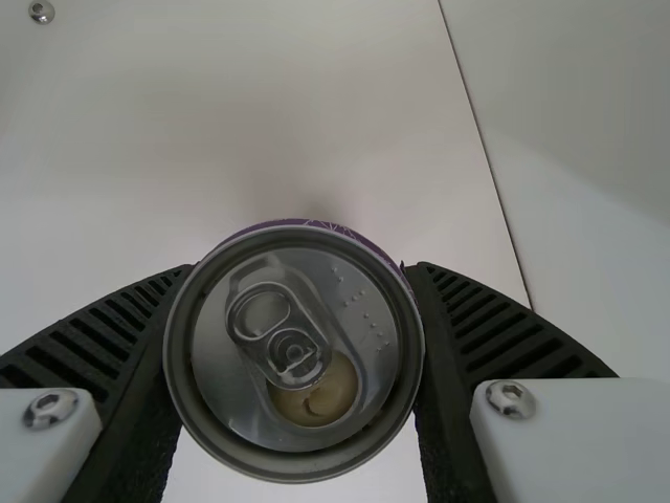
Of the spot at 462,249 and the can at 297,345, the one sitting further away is the spot at 462,249.
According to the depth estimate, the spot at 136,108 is 21.3 cm from the camera.
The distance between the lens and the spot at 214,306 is 8.5 cm.
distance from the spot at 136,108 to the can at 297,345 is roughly 18.6 cm
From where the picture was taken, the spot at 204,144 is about 21.5 cm away.
